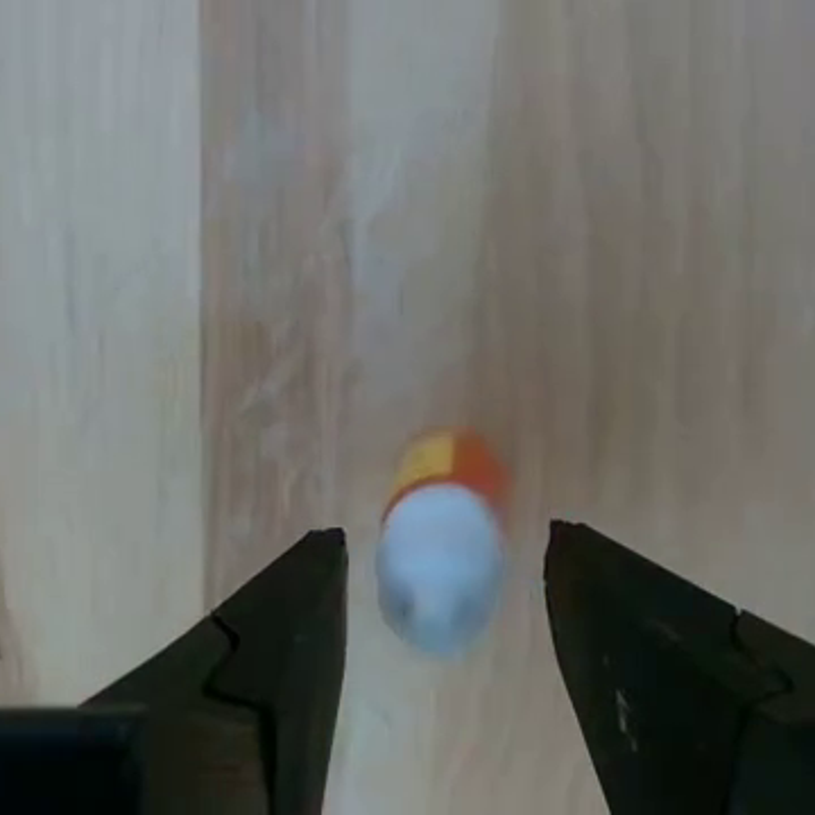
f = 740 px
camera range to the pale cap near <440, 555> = 10 centimetres
